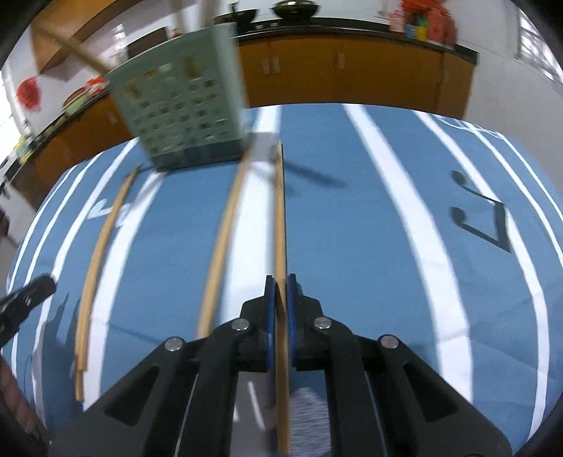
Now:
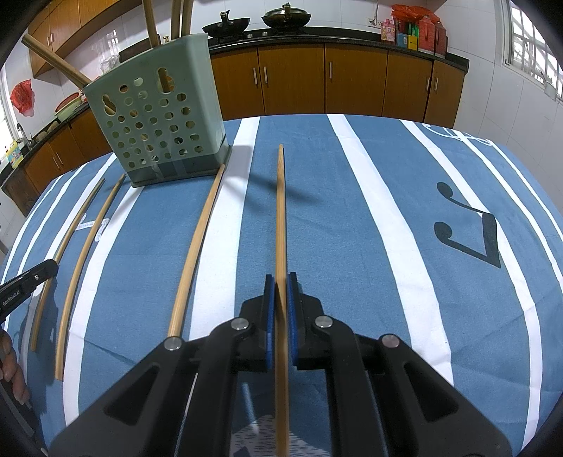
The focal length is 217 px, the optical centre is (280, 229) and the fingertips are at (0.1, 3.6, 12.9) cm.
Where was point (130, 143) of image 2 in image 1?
[153, 129]
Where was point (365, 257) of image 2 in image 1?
[389, 236]
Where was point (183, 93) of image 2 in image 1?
[210, 80]
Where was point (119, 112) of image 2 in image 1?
[143, 98]
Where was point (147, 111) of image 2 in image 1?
[172, 97]
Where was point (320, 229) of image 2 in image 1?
[346, 212]
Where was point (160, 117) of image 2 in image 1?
[185, 103]
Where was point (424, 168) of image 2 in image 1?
[439, 157]
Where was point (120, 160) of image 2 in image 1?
[143, 146]
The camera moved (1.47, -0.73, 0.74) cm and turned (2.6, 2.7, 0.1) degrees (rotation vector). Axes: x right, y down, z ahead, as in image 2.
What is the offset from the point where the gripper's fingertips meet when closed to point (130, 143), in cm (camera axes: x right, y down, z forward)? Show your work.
Same point in image 1: (153, 129)
Lens distortion: too large to triangulate
Depth by eye ~ 17.7 cm
Right of the camera ~ -16.1 cm
Down from the camera ~ -9.2 cm
From the fingertips = (right, down, depth) - fingertips = (-16.1, -9.2, 17.7) - (0.1, 3.6, 12.9) = (-16.2, -12.8, 4.8) cm
Between the fingers? no
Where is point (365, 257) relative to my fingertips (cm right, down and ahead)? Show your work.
Same point in image 1: (389, 236)
Lens distortion: too large to triangulate
Depth by eye ~ 14.1 cm
Right of the camera ~ 5.8 cm
Down from the camera ~ 2.0 cm
From the fingertips = (right, down, depth) - fingertips = (5.8, 2.0, 14.1) - (0.1, 3.6, 12.9) = (5.7, -1.6, 1.2) cm
Between the fingers? no
